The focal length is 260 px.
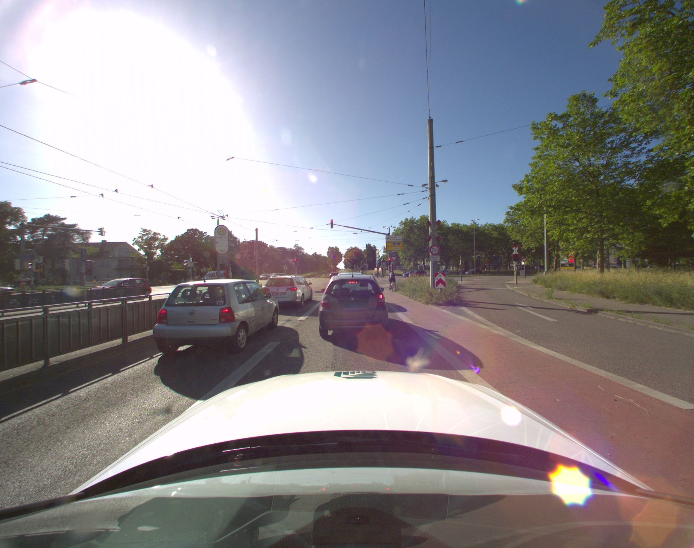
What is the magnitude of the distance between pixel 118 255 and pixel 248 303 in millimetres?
99865

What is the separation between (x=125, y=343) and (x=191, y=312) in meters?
2.15

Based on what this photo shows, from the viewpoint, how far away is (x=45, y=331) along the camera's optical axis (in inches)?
165

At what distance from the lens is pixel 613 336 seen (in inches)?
241

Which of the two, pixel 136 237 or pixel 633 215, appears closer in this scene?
pixel 633 215

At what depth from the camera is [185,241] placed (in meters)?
63.1

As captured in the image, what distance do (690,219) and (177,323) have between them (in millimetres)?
34158

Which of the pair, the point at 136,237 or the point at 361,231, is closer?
the point at 361,231

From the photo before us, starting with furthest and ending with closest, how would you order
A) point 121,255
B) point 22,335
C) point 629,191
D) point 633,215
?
point 121,255, point 629,191, point 633,215, point 22,335

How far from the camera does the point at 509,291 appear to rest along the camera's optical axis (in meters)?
19.2

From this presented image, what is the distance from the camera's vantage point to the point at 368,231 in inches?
1151

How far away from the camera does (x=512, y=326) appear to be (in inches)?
290

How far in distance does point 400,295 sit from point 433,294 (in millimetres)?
4180

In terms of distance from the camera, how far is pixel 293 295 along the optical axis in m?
11.2

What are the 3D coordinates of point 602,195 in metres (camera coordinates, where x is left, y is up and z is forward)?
(-17.86, 5.40, 18.50)

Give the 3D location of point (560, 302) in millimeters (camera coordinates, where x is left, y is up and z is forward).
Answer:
(-9807, -1399, 12203)

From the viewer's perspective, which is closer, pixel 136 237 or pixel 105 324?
pixel 105 324

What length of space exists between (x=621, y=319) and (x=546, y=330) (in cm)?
380

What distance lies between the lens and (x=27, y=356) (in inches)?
158

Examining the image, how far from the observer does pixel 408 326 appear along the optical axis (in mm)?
7293

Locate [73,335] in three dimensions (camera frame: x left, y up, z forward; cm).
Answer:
(502, -112, 468)

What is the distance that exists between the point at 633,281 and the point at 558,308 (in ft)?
11.7

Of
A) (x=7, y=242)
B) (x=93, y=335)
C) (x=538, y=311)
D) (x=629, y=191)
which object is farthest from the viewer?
(x=7, y=242)
